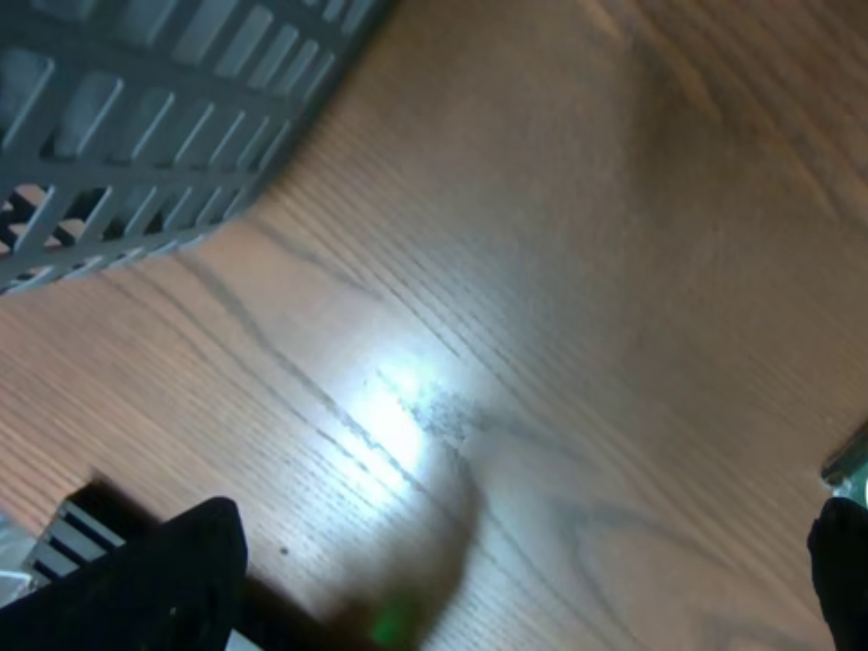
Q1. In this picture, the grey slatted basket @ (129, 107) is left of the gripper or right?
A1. left

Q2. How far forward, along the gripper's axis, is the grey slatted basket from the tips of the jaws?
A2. ~106 mm

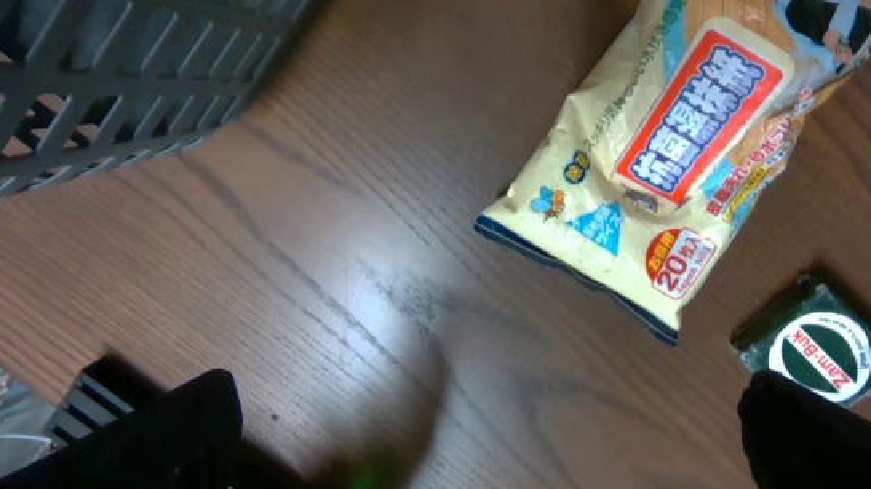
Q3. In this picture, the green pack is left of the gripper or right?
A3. right

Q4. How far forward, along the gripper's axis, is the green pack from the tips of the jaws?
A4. ~162 mm

